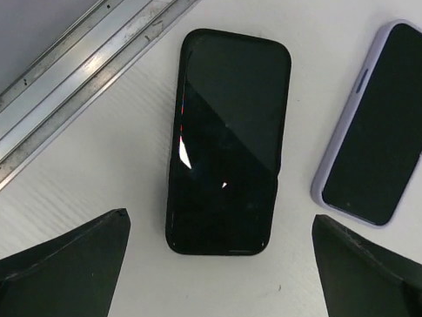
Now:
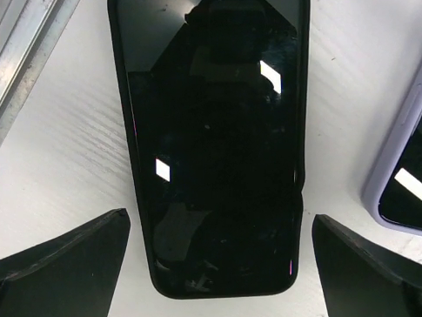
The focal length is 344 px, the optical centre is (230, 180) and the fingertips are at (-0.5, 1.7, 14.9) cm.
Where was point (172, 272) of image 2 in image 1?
[183, 231]
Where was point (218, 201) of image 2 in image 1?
[224, 179]
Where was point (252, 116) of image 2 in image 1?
[254, 124]
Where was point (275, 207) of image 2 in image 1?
[260, 185]
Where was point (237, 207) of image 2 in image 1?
[236, 184]
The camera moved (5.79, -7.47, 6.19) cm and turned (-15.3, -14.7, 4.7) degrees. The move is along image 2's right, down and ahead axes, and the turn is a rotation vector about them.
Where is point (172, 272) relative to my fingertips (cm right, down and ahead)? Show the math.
In image 1: (183, 231)
Lens distortion: small
Without the rotation = (183, 231) rotated by (15.3, 14.7, -4.7) degrees = (273, 138)
Shift in y = 138 - 272 = -134 px
Pixels from centre = 138 - 180 = -42 px
Depth = (focal length * move down - pixels from centre * move ahead) / shift = (344 * (-7.47) - (-42) * 6.19) / (-134) = (-2569.68 - (-259.98)) / (-134) = -2309.7 / (-134) = 17.2 cm
Right of the camera = (x - centre x) * depth / focal length = (172 - 230) * 17.2 / 344 = -2.9 cm
Down from the camera = (y - centre y) * depth / focal length = (272 - 180) * 17.2 / 344 = 4.6 cm
From the fingertips = (right, down, depth) - fingertips = (-2.9, 4.6, 17.2) - (-0.5, 1.7, 14.9) = (-2.4, 2.9, 2.3) cm
Between the fingers? no
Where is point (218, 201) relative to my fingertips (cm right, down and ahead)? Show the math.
In image 1: (224, 179)
Lens distortion: small
Without the rotation = (224, 179) rotated by (15.3, 14.7, -4.7) degrees = (312, 80)
Shift in y = 80 - 201 = -121 px
Pixels from centre = 80 - 180 = -100 px
Depth = (focal length * move down - pixels from centre * move ahead) / shift = (344 * (-7.47) - (-100) * 6.19) / (-121) = (-2569.68 - (-619)) / (-121) = -1950.68 / (-121) = 16.1 cm
Right of the camera = (x - centre x) * depth / focal length = (218 - 230) * 16.1 / 344 = -0.6 cm
Down from the camera = (y - centre y) * depth / focal length = (201 - 180) * 16.1 / 344 = 1.0 cm
From the fingertips = (right, down, depth) - fingertips = (-0.6, 1.0, 16.1) - (-0.5, 1.7, 14.9) = (-0.1, -0.7, 1.2) cm
Between the fingers? maybe
